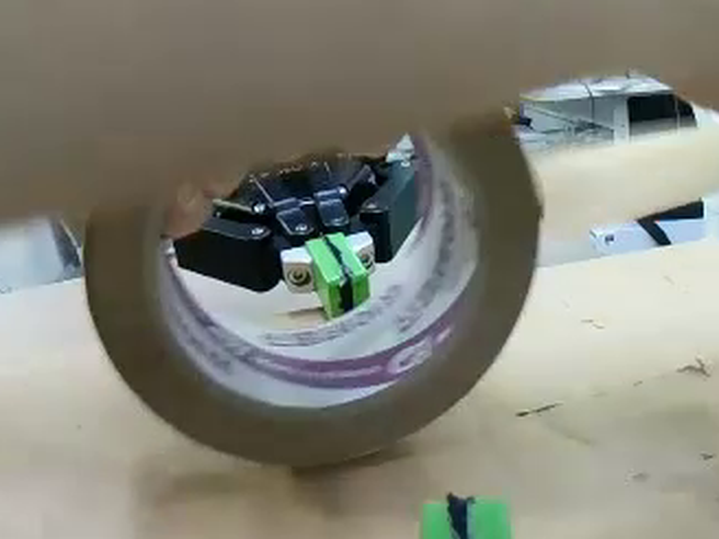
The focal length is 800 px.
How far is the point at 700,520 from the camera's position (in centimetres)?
16.6

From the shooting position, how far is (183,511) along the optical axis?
0.210 m

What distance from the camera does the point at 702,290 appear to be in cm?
29.2

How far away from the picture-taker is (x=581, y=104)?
2.310 metres

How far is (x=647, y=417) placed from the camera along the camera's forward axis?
21.3cm

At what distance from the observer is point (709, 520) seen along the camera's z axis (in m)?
0.165
